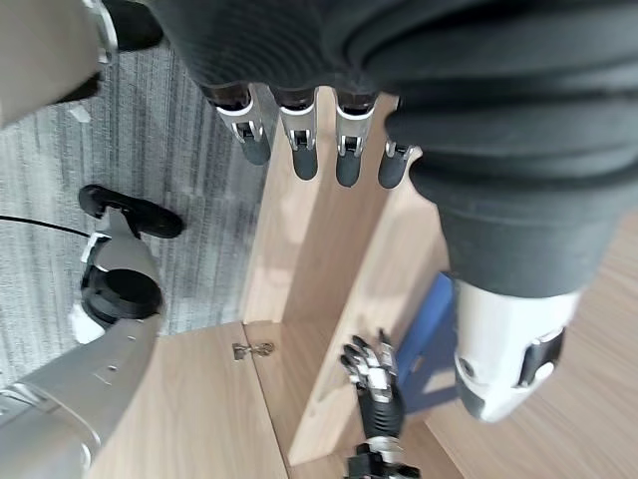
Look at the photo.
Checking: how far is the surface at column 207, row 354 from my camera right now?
Somewhere near 75.6 centimetres.
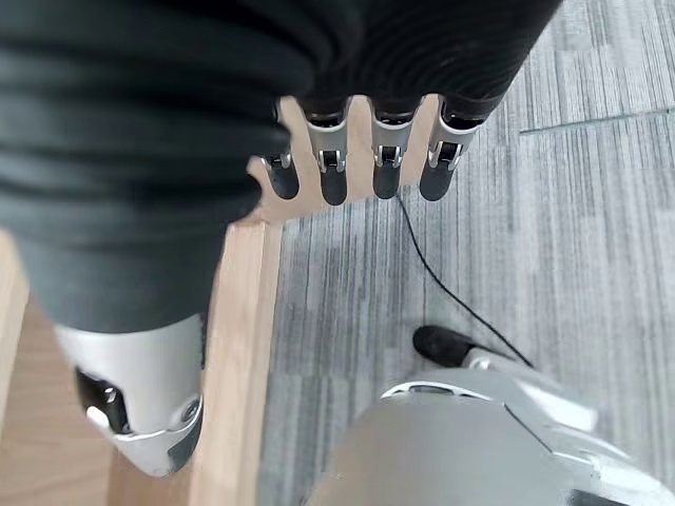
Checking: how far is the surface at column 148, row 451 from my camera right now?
Somewhere near 7.6 centimetres.
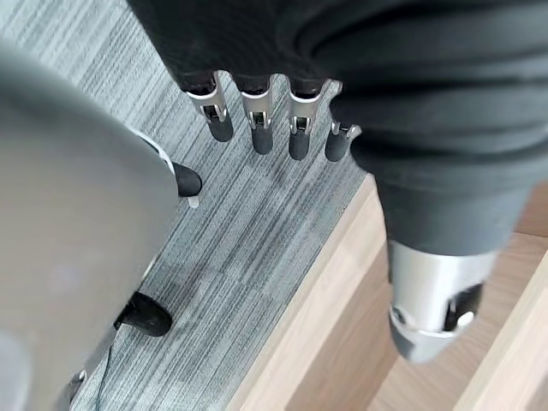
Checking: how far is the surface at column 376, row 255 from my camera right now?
Somewhere near 67.2 centimetres.
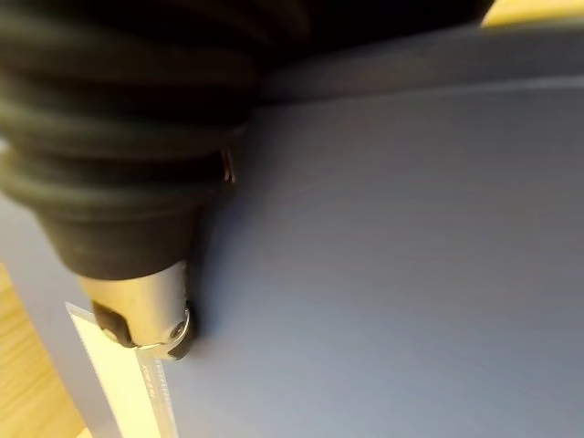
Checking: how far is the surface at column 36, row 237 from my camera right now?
Somewhere near 15.2 centimetres.
